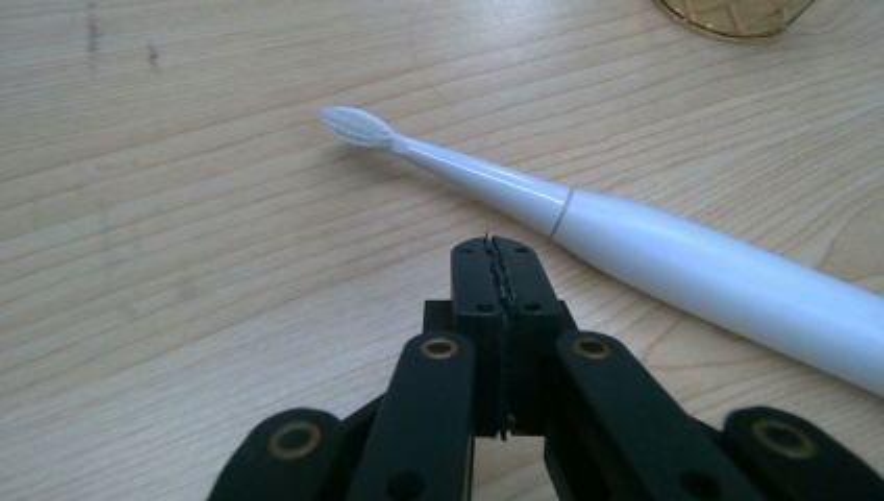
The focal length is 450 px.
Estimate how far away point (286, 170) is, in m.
0.153
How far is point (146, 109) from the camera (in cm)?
16.1
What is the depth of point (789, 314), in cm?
12.2
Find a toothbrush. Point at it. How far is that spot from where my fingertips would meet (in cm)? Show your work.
Where the fingertips would meet: at (480, 280), depth ≈ 11.4 cm
Toothbrush: at (762, 297), depth ≈ 12.4 cm
Forward = object depth - fingertip depth = 12.4 - 11.4 = 1.0 cm
Right of the fingertips ≈ 7.8 cm
Down from the fingertips ≈ 0.5 cm
Distance = √(forward² + right² + down²) = √(1.0² + 7.8² + 0.5²) = 7.9 cm
